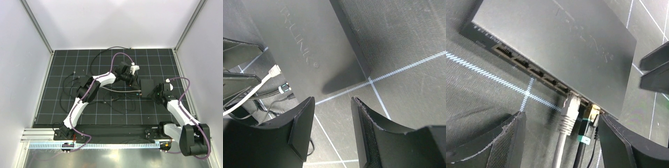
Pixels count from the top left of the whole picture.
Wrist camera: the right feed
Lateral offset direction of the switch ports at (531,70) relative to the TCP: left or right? It's left for the switch ports at (531,70).
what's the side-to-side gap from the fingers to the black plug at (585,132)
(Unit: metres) That's 0.021 metres right.
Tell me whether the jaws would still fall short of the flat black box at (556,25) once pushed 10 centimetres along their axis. Nope.
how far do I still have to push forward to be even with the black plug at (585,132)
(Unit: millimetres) Around 6 millimetres to go.
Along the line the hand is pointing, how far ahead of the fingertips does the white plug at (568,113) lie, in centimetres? Around 1.2 centimetres forward.
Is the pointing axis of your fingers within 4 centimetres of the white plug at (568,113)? Yep.
